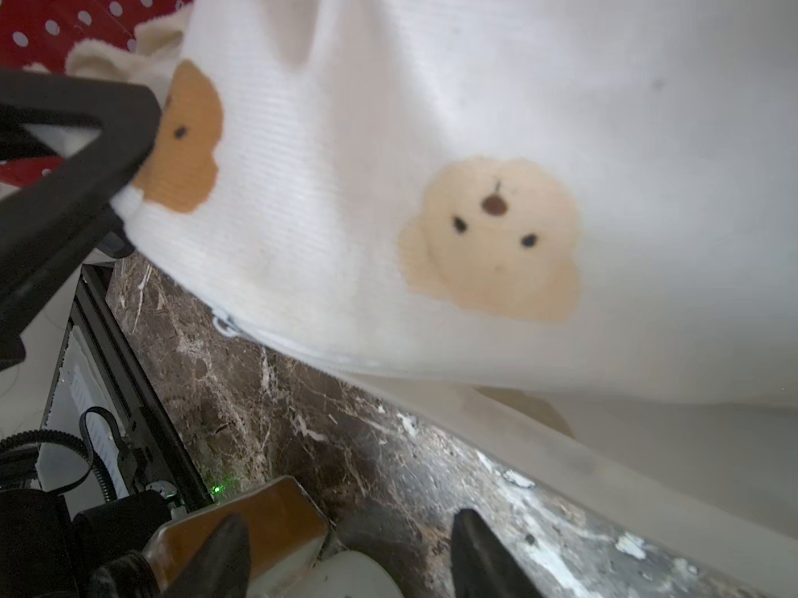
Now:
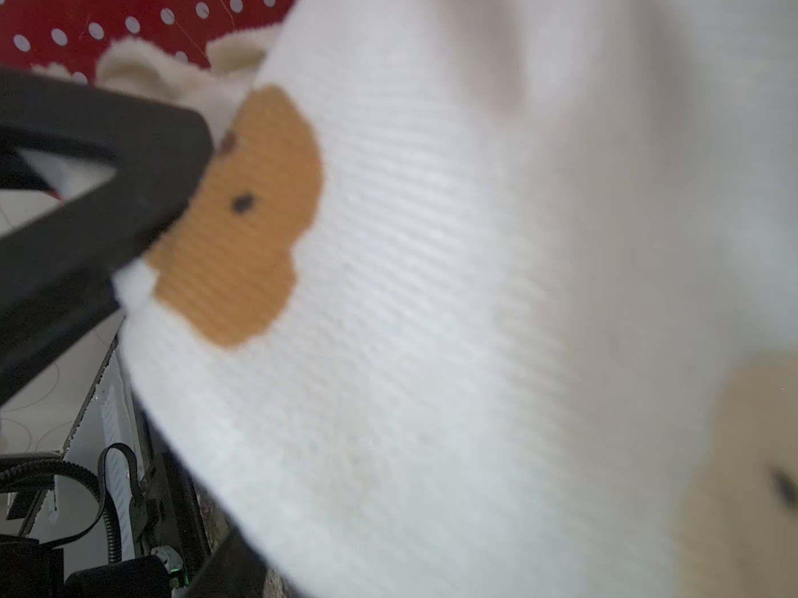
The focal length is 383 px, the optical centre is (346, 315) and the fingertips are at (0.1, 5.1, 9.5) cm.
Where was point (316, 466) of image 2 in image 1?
[244, 259]
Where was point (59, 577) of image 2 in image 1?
[66, 516]
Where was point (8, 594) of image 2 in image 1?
[24, 526]
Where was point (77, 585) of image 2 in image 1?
[83, 521]
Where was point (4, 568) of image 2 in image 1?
[15, 508]
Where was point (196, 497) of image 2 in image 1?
[178, 435]
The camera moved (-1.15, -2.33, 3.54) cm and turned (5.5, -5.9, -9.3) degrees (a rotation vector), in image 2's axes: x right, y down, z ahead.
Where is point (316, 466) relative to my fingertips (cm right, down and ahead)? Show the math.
In image 1: (244, 259)
Lens distortion: small, but non-square pixels can throw off triangulation
Estimated depth ≈ 4.2 cm
Right of the camera = (x - centre x) × depth / focal length = (316 - 346) × 4.2 / 383 = -0.3 cm
Down from the camera = (y - centre y) × depth / focal length = (466 - 315) × 4.2 / 383 = 1.7 cm
Offset = (right, down, depth) - fingertips = (-0.3, 1.7, 4.2) - (0.1, 5.1, 9.5) = (-0.4, -3.4, -5.3) cm
If I closed now, would that point be between the fingertips? no
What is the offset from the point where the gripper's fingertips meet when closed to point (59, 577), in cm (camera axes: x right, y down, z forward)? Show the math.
In image 1: (66, 516)
Lens distortion: small
Without the rotation = (66, 516) rotated by (-5.5, 5.9, 9.3) degrees = (81, 504)
Disparity in y = 504 - 577 = -73 px
Pixels from centre = 504 - 315 = 189 px
Depth = (focal length × move down - pixels from centre × move ahead) / disparity = (383 × (-2.33) - 189 × 3.54) / (-73) = (-892.39 - 669.06) / (-73) = -1561.45 / (-73) = 21.4 cm
Right of the camera ≈ -16.1 cm
Down from the camera ≈ 13.7 cm
Offset = (right, down, depth) - fingertips = (-16.1, 13.7, 21.4) - (0.1, 5.1, 9.5) = (-16.2, 8.6, 11.9) cm
If I closed now, would that point be between the fingertips? no
